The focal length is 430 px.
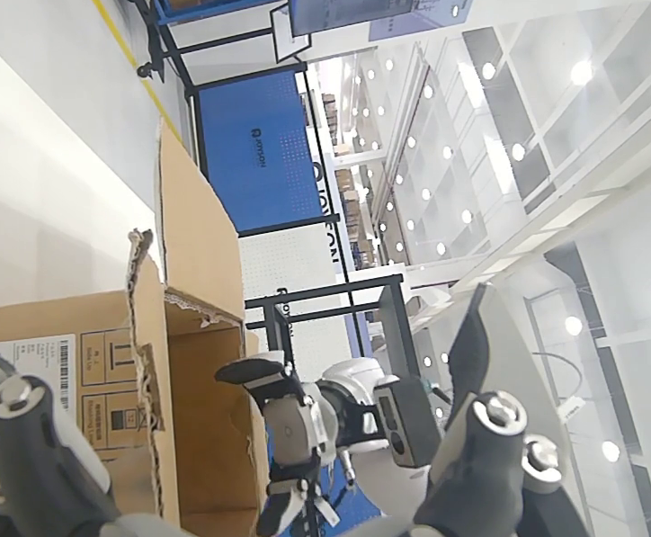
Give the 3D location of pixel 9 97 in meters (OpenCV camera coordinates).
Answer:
(-0.296, -0.162, 0.364)

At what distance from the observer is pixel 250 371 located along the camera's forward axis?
35.8 cm

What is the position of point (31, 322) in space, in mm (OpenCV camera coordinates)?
(-197, 36, 265)

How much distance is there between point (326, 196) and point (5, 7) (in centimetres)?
257.8

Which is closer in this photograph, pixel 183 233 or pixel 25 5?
pixel 183 233

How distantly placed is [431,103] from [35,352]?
6527 mm

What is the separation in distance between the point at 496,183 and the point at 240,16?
4.018 metres

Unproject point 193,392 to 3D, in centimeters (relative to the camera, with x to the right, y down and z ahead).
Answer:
(-17.3, 16.4, 55.1)

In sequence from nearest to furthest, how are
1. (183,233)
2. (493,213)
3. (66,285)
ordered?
(183,233) < (66,285) < (493,213)

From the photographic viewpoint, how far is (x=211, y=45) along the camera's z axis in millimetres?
3281

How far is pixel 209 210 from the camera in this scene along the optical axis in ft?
1.335

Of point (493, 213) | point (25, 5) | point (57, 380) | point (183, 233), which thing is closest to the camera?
point (57, 380)

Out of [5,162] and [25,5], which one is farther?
[25,5]

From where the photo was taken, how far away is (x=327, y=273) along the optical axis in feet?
11.452

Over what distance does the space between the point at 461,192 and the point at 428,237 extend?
0.785 metres

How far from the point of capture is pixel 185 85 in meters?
3.751

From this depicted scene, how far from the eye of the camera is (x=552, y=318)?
5880 millimetres

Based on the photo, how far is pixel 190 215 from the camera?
332mm

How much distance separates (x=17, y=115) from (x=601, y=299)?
6.507m

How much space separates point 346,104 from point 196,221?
6120 mm

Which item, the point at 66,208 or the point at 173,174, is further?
the point at 66,208

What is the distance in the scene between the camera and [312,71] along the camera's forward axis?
157.96 inches

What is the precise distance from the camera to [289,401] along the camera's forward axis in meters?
0.375
